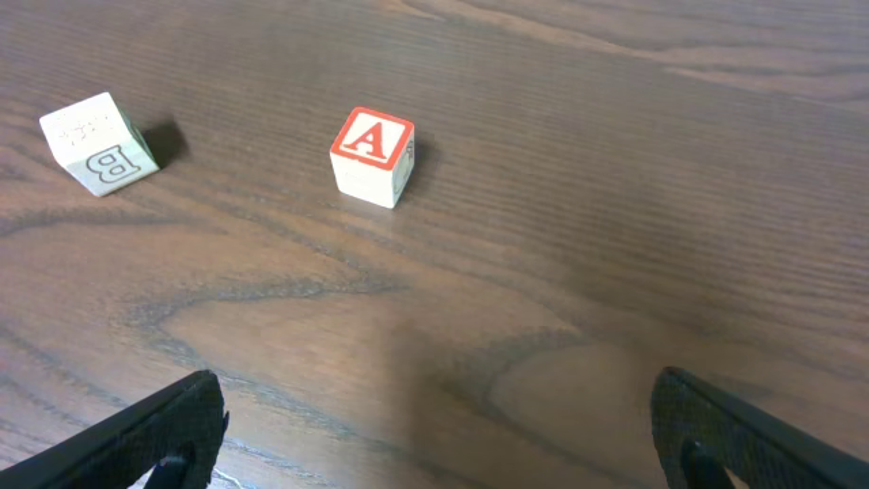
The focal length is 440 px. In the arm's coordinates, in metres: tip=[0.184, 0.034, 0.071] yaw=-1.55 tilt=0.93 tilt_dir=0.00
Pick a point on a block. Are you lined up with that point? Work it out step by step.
Block: at (101, 151)
Where the gripper would land if lowered straight down: (423, 438)
Offset right in the picture ≈ -0.145 m
Offset up in the picture ≈ 0.111 m
Picture right, in the arm's axes = (cos(yaw), sin(yaw)) = (cos(-1.55), sin(-1.55)) = (0.021, -1.000)
Picture up, in the arm's axes = (-sin(yaw), cos(yaw)) = (1.000, 0.021)
Move = offset right · picture right + offset up · picture up = -0.145 · (0.021, -1.000) + 0.111 · (1.000, 0.021) = (0.108, 0.147) m
Target = tip + move = (0.184, 0.034) + (0.108, 0.147) = (0.292, 0.181) m
Distance to move = √(0.108² + 0.147²) = 0.182 m
Lined up (within 0.02 m)? 0.182 ≥ 0.02, so no
